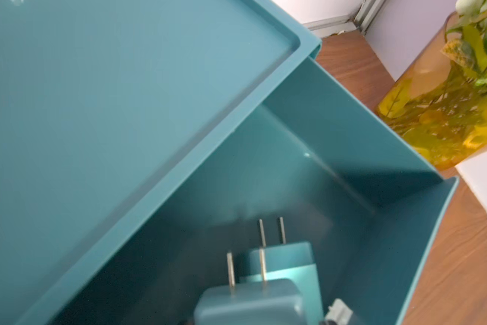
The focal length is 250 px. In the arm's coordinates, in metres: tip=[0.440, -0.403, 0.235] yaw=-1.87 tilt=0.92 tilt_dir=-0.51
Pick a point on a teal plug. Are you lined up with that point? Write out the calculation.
Teal plug: at (248, 312)
Going straight down, the gripper lands at: (263, 316)
Gap right in the picture: about -0.009 m
Gap up in the picture: about 0.001 m
Picture right, in the arm's axes = (cos(yaw), sin(yaw)) = (cos(-1.87), sin(-1.87)) = (-0.295, -0.956)
Picture up, in the arm's axes = (-sin(yaw), cos(yaw)) = (0.956, -0.295)
Move = gap right * picture right + gap up * picture up = -0.009 * (-0.295, -0.956) + 0.001 * (0.956, -0.295) = (0.004, 0.008) m
New position = tip + move = (0.440, -0.403) + (0.004, 0.008) = (0.444, -0.395) m
Distance to move = sqrt(0.004^2 + 0.008^2) = 0.009 m
Lined up (within 0.02 m)? 0.009 < 0.02, so yes
